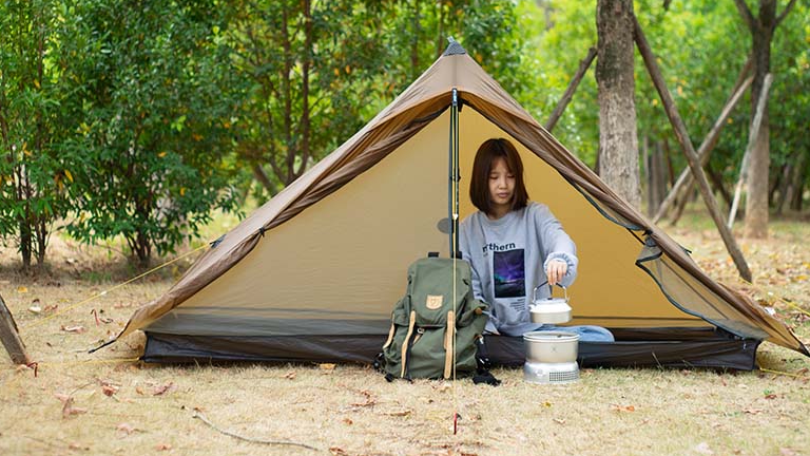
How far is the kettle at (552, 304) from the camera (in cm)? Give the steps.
Opposite edges: (549, 282), (548, 325)
Real size ≈ 19.6 cm
Size in pixels = sqrt((549 - 548)^2 + (325 - 282)^2) = 43 px
Focal length ≈ 990 px
Depth = focal length * real size / size in pixels = 990 * 19.6 / 43 = 451.3 cm
